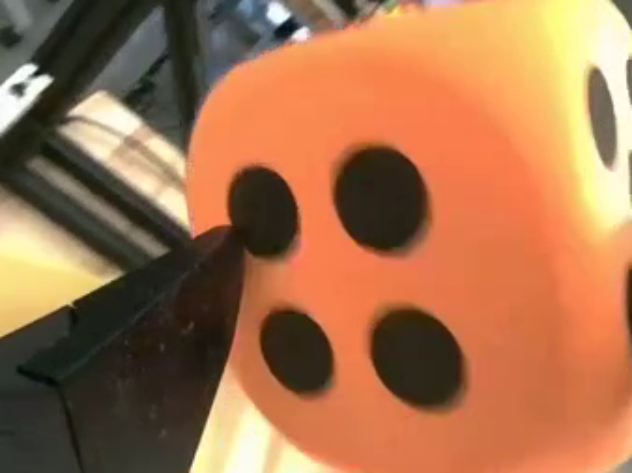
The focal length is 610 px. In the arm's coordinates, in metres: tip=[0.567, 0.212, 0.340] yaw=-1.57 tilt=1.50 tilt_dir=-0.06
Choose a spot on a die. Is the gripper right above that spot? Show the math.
Die: at (432, 232)
Where the gripper would land: (425, 287)
Offset right in the image ≈ -0.007 m
Offset up in the image ≈ -0.001 m
Image right, in the arm's axes = (cos(yaw), sin(yaw)) = (cos(-1.57), sin(-1.57)) = (0.001, -1.000)
Image up, in the arm's axes = (-sin(yaw), cos(yaw)) = (1.000, 0.001)
Move = offset right * image right + offset up * image up = -0.007 * (0.001, -1.000) + (-0.001) * (1.000, 0.001) = (-0.001, 0.007) m
Target = tip + move = (0.567, 0.212) + (-0.001, 0.007) = (0.566, 0.219) m
Distance to move = sqrt((-0.001)^2 + 0.007^2) = 0.007 m
Lined up (within 0.02 m)? 0.007 < 0.02, so yes
